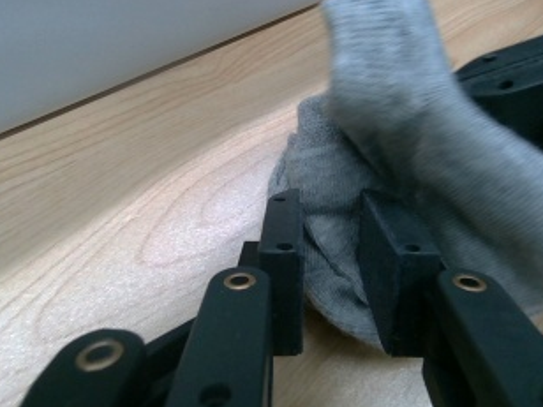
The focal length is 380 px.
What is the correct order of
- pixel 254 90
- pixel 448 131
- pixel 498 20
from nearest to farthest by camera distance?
1. pixel 448 131
2. pixel 254 90
3. pixel 498 20

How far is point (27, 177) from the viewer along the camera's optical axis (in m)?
0.121

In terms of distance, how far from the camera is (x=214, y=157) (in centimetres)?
13.3

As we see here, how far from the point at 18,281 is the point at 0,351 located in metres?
0.018

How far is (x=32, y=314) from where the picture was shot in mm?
99

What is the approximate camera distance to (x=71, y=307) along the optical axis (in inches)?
3.97

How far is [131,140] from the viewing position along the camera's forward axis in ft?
0.437

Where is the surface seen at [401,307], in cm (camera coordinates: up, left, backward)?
(-1.9, -2.3, -6.7)

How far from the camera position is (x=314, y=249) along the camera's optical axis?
9.4 cm

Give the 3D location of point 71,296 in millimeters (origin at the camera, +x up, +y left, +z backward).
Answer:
(-24, 52, -102)

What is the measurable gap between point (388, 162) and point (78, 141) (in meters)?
0.102

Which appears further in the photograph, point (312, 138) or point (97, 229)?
point (97, 229)

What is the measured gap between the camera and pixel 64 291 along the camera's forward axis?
10.3 centimetres

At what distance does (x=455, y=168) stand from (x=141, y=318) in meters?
0.084

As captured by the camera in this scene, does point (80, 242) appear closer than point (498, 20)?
Yes

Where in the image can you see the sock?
[415,148]

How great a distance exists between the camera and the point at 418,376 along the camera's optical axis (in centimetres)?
10.1

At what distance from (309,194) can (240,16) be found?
10.5 centimetres
